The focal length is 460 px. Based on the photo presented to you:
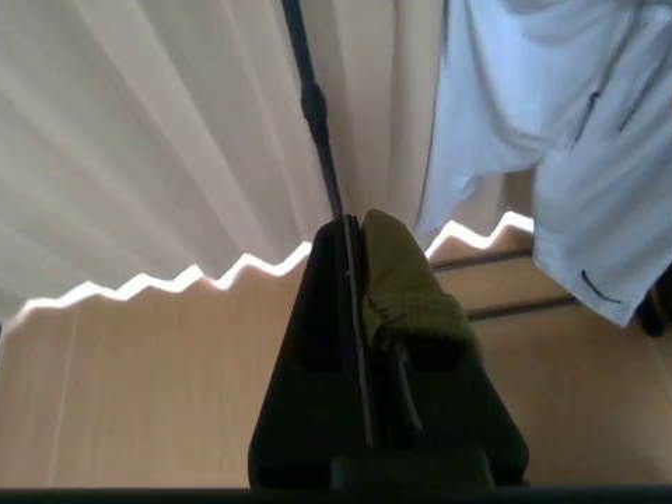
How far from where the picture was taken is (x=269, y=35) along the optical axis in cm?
73.7

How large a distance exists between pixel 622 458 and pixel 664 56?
93.6cm

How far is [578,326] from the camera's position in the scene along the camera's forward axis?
1236mm

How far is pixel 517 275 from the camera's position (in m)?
1.323

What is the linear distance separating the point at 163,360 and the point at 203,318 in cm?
17.4

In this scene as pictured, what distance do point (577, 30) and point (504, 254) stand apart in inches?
32.79

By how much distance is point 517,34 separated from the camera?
659 millimetres

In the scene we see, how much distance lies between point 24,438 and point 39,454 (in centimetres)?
7.9

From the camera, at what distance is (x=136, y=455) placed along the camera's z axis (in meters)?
1.280

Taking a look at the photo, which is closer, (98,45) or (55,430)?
(98,45)

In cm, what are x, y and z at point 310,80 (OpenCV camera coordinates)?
(-3.4, -21.7, 58.1)

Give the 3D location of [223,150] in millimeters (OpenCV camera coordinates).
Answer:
(-222, -199, 895)

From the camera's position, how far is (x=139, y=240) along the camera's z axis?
1189 mm

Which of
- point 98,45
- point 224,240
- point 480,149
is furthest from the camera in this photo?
point 224,240

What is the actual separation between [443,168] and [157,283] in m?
1.007

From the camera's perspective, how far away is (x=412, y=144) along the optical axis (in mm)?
933

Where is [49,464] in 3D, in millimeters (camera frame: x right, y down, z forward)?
(-837, 620, 1309)

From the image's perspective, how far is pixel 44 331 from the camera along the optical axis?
150.1 centimetres

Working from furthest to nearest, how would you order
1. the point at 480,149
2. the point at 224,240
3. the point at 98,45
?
the point at 224,240 > the point at 480,149 > the point at 98,45

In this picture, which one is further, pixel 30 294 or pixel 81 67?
pixel 30 294

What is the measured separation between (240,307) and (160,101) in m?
0.756

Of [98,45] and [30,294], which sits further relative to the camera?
[30,294]

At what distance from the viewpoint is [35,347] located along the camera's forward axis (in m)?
1.482
